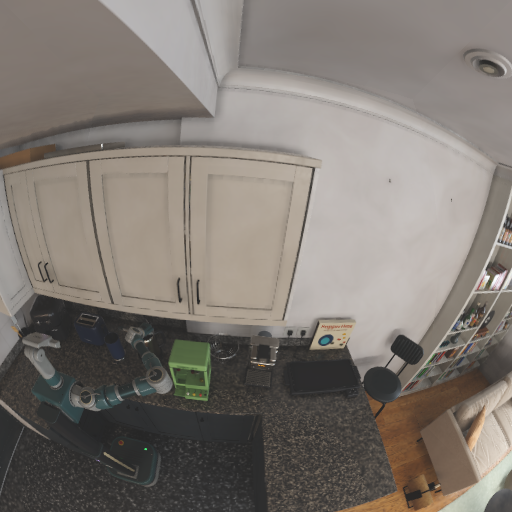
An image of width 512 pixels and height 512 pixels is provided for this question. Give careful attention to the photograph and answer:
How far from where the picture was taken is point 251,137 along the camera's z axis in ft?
3.30

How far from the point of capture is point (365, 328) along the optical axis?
5.437 feet

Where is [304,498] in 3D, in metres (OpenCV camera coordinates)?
(0.241, 1.204, 0.678)

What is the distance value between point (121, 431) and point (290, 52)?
2.86 metres

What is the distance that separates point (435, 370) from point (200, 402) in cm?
269.2

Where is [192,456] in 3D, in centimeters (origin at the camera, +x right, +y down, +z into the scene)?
(-55.3, 174.6, 143.3)

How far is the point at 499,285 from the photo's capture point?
1.36 metres

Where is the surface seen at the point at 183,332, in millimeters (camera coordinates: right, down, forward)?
(-558, 589, 1662)

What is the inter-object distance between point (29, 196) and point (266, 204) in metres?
1.24

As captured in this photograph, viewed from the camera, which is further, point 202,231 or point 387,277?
point 387,277

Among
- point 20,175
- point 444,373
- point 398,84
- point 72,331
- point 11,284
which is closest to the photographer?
point 398,84

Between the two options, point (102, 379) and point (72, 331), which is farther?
point (72, 331)

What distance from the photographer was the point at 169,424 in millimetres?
1348

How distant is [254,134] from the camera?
1000 mm

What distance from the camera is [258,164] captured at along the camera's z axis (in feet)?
2.66

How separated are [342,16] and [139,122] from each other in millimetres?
1130

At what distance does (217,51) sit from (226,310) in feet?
3.61

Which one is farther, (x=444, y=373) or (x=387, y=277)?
(x=444, y=373)

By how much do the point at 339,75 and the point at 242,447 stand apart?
2655mm

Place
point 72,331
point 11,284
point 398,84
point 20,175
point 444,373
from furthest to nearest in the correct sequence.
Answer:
point 444,373, point 72,331, point 11,284, point 20,175, point 398,84

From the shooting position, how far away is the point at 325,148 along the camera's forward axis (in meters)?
1.04

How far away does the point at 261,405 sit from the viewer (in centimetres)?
120.2

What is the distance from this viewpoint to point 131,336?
98.9 centimetres
